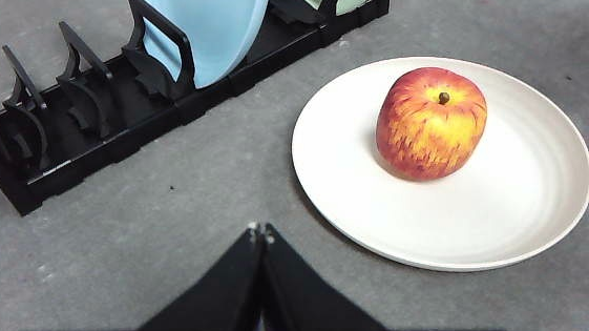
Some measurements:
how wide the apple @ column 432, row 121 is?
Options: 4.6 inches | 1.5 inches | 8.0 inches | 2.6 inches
2.6 inches
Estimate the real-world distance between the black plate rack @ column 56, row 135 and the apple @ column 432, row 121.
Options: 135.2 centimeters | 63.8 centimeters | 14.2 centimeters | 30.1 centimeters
30.1 centimeters
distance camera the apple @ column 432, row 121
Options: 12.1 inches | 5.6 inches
12.1 inches
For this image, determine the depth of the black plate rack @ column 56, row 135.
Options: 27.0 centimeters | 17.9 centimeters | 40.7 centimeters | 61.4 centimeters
40.7 centimeters
